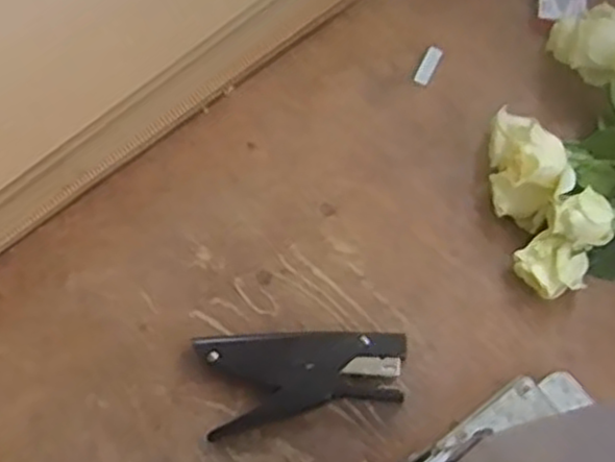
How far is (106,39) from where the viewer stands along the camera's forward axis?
60.8 centimetres

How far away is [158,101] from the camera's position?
60.8 centimetres

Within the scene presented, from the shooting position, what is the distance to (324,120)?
2.076 ft

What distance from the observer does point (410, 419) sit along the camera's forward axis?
21.98 inches

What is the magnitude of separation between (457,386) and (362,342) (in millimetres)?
77

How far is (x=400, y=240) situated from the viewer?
1.973 ft

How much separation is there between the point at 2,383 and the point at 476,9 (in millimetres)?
485

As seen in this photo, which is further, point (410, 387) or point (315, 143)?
point (315, 143)

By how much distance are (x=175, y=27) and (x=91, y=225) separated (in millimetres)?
171

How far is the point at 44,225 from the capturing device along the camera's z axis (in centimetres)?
61.5

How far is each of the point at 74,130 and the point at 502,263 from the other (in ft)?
1.12

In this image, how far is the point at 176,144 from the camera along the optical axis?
63.1 cm

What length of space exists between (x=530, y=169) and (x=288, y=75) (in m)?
0.22

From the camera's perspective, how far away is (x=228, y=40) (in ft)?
2.02

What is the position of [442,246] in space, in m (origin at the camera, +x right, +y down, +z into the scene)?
(0.103, 0.012, 0.598)

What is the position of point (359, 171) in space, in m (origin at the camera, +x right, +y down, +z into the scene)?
(0.041, -0.047, 0.618)

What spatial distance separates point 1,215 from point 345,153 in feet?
0.89

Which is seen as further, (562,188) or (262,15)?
(262,15)

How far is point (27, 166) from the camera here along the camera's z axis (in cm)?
58.6

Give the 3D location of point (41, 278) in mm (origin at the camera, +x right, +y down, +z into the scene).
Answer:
(-209, 38, 603)
